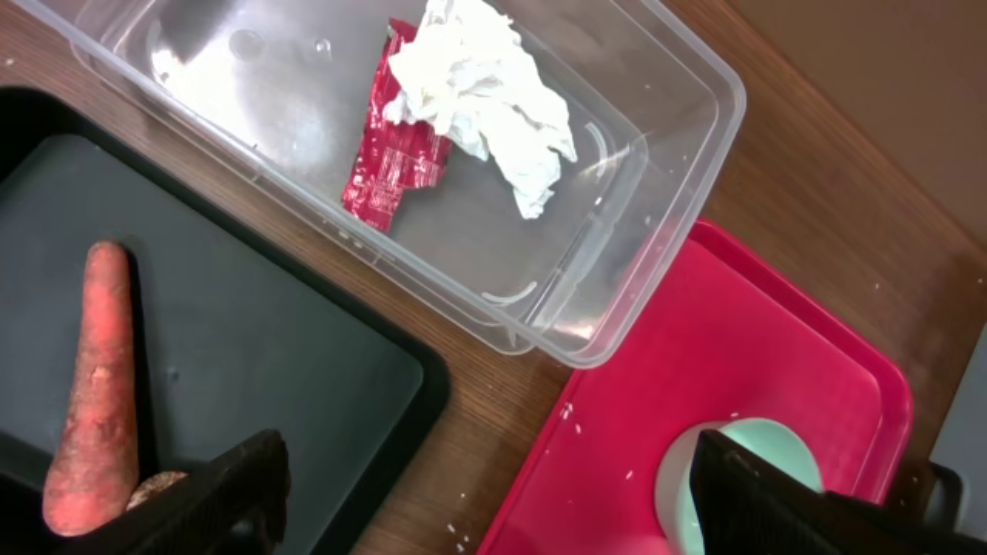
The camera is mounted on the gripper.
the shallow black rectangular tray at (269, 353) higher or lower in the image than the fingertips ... higher
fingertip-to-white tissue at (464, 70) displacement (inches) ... left: 0.7; up: 2.1; forward: 9.4
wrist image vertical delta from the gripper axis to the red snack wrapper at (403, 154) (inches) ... up: 0.3
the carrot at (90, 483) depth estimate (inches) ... 9.4
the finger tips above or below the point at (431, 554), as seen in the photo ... above
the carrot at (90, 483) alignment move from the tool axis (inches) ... left: 7.6; down: 4.7
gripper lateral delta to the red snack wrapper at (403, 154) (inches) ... left: 2.1
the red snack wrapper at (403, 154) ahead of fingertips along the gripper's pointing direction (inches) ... 9.0
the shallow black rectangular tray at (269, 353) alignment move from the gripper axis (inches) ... left: 5.2; down: 3.8
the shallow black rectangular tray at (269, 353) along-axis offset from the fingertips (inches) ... 6.8
